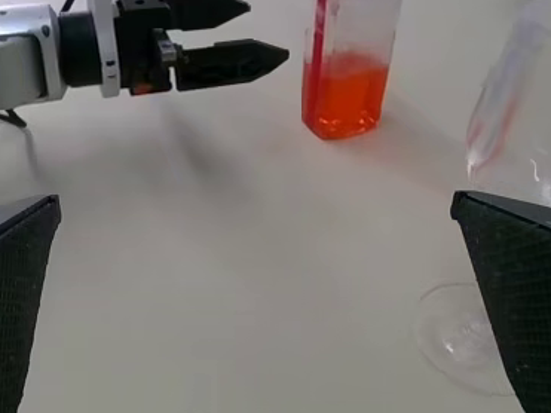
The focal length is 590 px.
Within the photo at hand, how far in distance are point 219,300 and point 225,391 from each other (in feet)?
0.175

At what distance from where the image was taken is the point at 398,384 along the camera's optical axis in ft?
0.950

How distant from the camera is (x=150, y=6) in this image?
0.327 m

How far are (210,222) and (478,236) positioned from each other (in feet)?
0.889

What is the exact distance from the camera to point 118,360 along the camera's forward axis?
0.940 feet

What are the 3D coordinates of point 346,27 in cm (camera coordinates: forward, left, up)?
(37.6, -4.6, 11.5)

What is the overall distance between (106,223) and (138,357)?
10.1 cm

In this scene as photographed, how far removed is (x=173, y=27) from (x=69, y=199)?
5.22 inches

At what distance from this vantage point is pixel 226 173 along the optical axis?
0.398 metres

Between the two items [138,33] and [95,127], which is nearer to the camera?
[138,33]

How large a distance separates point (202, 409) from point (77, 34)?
215mm

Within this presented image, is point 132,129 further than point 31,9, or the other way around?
point 132,129

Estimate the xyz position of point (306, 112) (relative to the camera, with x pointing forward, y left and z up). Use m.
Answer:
(0.432, -0.023, 0.069)

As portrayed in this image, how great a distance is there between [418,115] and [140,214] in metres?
0.230

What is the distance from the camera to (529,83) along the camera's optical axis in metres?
0.212

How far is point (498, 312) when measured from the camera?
0.319ft

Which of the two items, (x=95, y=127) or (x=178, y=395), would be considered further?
(x=95, y=127)

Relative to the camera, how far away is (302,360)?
29.5 centimetres

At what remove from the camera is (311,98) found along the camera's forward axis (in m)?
0.420

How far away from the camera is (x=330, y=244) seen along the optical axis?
35.4 centimetres

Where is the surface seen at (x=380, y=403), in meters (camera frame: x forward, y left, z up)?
(0.282, -0.047, -0.089)
